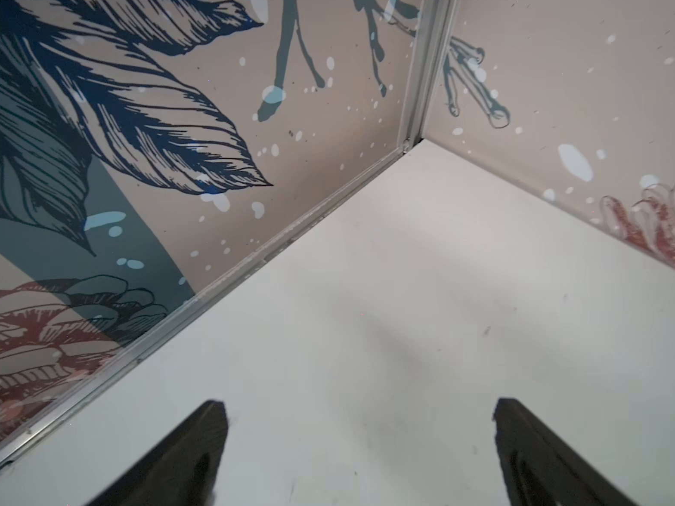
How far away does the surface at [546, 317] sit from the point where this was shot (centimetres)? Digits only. 31.0
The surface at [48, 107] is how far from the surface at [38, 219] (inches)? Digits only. 3.1
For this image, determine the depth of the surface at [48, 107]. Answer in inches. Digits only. 8.0
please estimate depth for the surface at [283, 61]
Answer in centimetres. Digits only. 30.3
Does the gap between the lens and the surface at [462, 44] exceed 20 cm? yes
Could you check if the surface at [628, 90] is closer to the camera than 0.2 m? no
